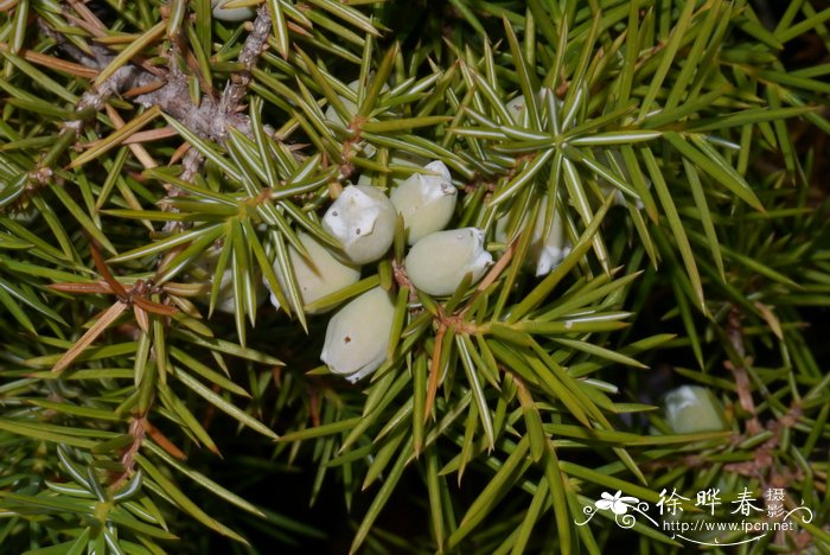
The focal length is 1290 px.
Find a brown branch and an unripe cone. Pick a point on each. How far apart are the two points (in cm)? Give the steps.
Brown branch: at (741, 370), depth ≈ 16.0 cm
Unripe cone: at (359, 336), depth ≈ 12.1 cm
Offset across the image ≈ 4.6 cm
Depth offset = 16.0 - 12.1 = 3.9 cm
Distance = √(offset across the image² + depth offset²) = √(4.6² + 3.9²) = 6.0 cm
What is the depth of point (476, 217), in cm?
12.7
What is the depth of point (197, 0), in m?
0.12
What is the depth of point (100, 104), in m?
0.13
